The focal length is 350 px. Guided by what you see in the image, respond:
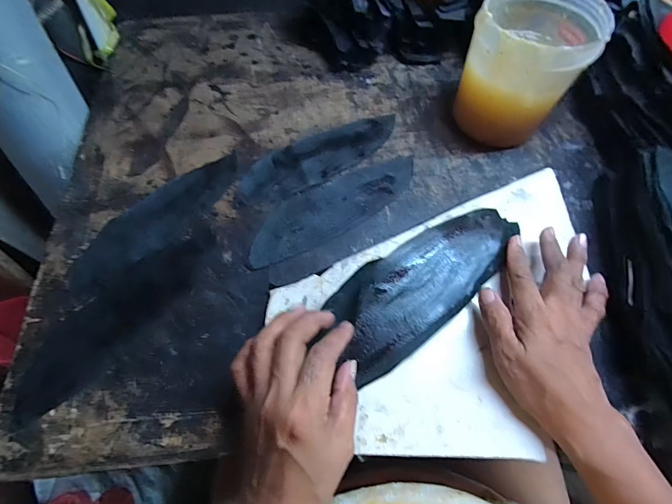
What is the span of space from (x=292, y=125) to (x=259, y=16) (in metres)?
0.249

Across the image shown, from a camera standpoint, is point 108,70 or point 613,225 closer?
point 613,225

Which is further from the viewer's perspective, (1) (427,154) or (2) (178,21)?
(2) (178,21)

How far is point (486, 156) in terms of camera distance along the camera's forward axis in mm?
420

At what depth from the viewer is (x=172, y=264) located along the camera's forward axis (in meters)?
0.352

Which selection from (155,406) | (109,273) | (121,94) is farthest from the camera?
(121,94)

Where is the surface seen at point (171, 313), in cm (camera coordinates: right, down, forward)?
(-15.7, 5.8, 33.1)

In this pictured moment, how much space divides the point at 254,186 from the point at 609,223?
37.7cm

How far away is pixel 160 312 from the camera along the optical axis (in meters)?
0.330

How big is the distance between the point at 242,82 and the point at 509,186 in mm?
372

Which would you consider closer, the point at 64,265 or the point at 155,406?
the point at 155,406

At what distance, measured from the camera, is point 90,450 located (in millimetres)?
280

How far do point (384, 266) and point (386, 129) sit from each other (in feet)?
0.713

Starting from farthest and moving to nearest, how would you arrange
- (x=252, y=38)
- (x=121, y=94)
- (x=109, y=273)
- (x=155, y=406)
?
(x=252, y=38), (x=121, y=94), (x=109, y=273), (x=155, y=406)

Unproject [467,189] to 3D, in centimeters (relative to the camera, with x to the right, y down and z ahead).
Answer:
(15.2, -7.2, 39.9)

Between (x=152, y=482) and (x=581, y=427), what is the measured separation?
65.6cm

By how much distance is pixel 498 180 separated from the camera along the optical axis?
0.402 m

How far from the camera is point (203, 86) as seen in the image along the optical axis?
0.478 metres

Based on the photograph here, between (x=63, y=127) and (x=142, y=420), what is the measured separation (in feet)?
1.222

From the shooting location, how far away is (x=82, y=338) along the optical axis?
315mm

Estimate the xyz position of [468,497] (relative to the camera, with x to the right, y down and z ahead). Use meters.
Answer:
(0.101, 0.188, 0.265)

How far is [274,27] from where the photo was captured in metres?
0.539

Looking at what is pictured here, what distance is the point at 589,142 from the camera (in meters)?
0.425
